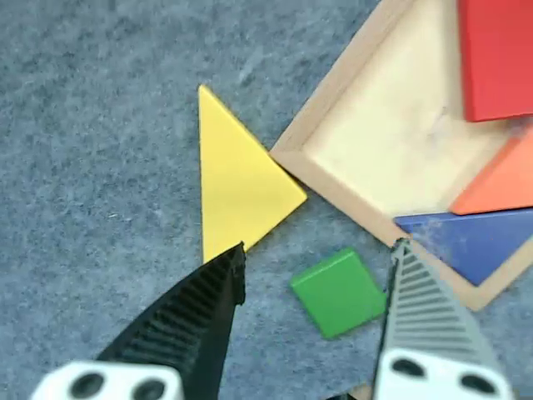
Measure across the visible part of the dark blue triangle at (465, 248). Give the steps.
Actual size ≈ 2.9 cm
Edges: (463, 216), (467, 279)
Size in the image = √((467 - 463)² + (279 - 216)²) = 63 px
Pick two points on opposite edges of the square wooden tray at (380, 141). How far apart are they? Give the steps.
Actual size ≈ 7.9 cm
Edges: (339, 208), (458, 51)
Size in the image = √((458 - 339)² + (208 - 51)²) = 197 px
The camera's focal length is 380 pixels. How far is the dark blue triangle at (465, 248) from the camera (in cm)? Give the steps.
Distance from the camera = focal length × actual size / size in the image = 380 × 2.9 / 63 = 17.5 cm
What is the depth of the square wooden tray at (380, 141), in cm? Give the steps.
Distance from the camera = focal length × actual size / size in the image = 380 × 7.9 / 197 = 15.2 cm
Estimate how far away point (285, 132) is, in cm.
16.3
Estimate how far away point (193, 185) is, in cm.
18.1
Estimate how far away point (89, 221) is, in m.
0.193
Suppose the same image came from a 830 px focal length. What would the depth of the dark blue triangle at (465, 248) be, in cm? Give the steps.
Distance from the camera = focal length × actual size / size in the image = 830 × 2.9 / 63 = 38.2 cm
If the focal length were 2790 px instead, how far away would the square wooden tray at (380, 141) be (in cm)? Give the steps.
Distance from the camera = focal length × actual size / size in the image = 2790 × 7.9 / 197 = 111.9 cm
